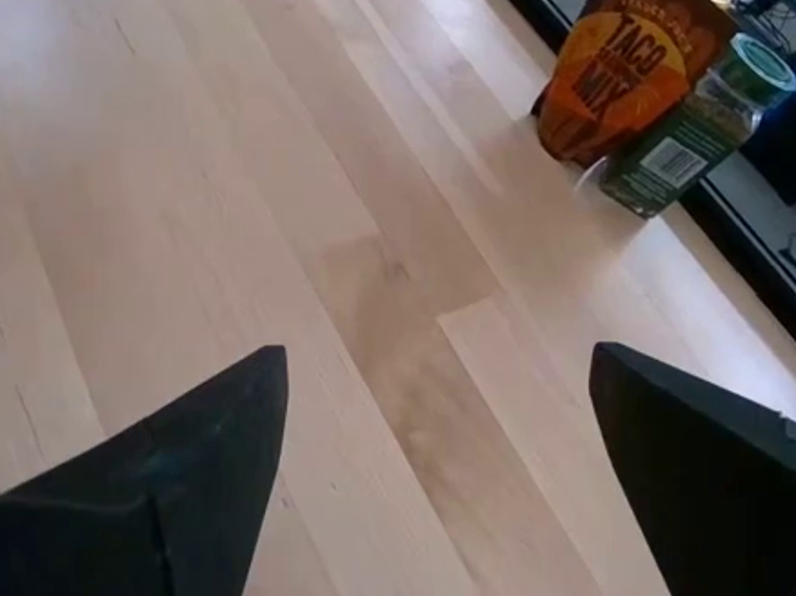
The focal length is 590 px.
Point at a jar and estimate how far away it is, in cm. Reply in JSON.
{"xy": [706, 128], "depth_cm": 32.6}
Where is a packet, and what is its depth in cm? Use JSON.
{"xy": [653, 29], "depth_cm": 31.8}
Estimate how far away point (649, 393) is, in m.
0.090
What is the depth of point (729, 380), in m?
0.327
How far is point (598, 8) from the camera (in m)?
0.335
